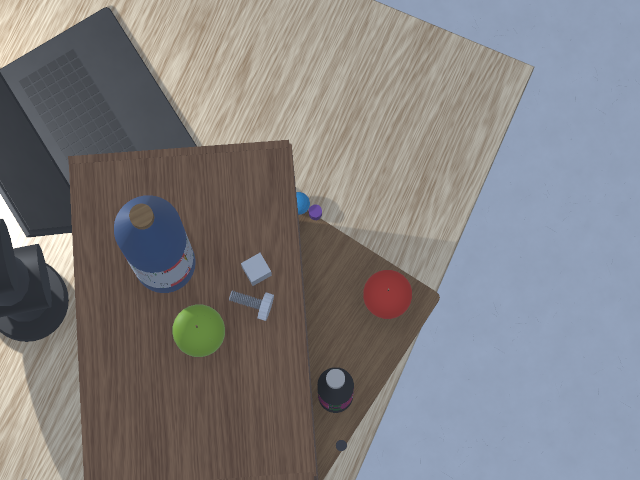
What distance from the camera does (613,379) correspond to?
3.713 meters

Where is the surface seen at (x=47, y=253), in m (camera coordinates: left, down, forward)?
(0.474, 0.023, 3.073)

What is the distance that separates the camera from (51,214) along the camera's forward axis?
2.974 m

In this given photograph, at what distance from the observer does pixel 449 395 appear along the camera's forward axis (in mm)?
3709

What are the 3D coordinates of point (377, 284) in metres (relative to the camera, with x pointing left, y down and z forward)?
(-0.097, 0.075, 2.983)

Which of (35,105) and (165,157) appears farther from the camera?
(35,105)

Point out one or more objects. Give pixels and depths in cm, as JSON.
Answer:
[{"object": "bottle", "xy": [155, 243], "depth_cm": 225.5}]

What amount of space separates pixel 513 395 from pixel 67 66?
3.971 ft

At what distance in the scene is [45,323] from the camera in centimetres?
301.3

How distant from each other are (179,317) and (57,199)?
0.654m

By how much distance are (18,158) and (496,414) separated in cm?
123.5

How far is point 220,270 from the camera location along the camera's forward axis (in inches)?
98.92

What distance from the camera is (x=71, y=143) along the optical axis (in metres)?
3.100

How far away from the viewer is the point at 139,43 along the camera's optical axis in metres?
3.150

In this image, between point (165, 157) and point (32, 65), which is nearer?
point (165, 157)

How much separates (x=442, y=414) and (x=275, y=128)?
878mm

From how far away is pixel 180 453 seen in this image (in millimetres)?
2460

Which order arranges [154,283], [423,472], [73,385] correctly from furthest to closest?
[423,472] > [73,385] > [154,283]
